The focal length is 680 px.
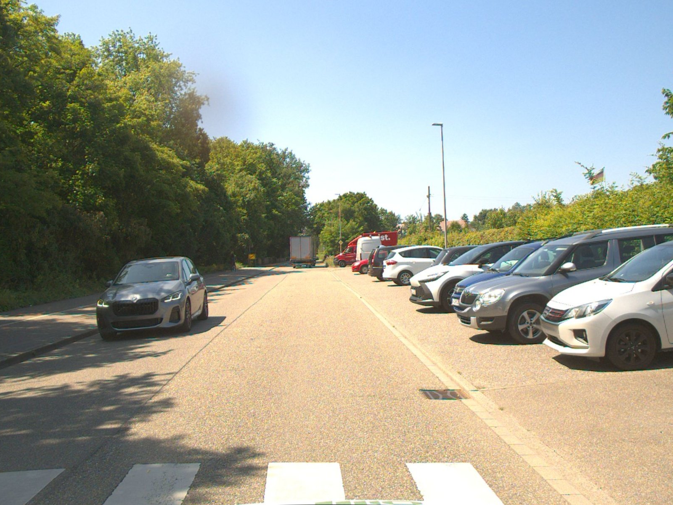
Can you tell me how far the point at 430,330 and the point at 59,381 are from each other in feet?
23.3

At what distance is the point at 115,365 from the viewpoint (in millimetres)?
9985

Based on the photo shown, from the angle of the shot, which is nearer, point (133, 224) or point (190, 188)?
point (133, 224)

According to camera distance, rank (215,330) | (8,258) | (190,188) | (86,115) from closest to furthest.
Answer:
(215,330)
(8,258)
(86,115)
(190,188)

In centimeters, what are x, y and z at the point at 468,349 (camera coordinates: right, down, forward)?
(209, 146, 1074)

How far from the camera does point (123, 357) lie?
10.7 m

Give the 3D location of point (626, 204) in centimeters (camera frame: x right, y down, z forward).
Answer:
(793, -125, 1866)

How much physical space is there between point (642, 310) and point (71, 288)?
23.0 metres

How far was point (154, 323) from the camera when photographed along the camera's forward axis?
13.7 m

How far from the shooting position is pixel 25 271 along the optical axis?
82.6ft

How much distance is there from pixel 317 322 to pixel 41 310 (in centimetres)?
996

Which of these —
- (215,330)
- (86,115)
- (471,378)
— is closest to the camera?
(471,378)

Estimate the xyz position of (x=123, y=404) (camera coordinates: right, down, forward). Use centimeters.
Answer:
(-227, 154, 723)

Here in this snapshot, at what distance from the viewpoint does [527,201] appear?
27.6 metres

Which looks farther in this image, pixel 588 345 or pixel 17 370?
pixel 17 370

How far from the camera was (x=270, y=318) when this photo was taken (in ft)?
52.8

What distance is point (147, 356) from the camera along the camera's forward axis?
34.9 ft

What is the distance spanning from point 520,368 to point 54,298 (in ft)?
66.8

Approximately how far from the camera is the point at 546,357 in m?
9.45

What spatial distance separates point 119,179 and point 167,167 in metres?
14.1

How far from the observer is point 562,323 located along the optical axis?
8.63 metres

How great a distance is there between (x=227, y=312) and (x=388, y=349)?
8157 mm

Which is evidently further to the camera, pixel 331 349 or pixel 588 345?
pixel 331 349
